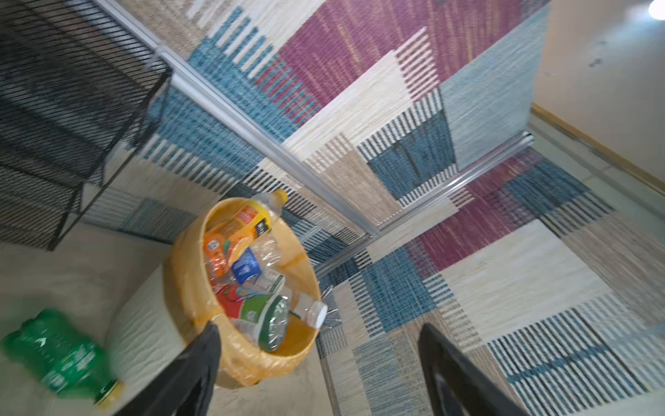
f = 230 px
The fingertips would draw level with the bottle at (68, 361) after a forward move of 0.14 metres.
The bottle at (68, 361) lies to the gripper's left.
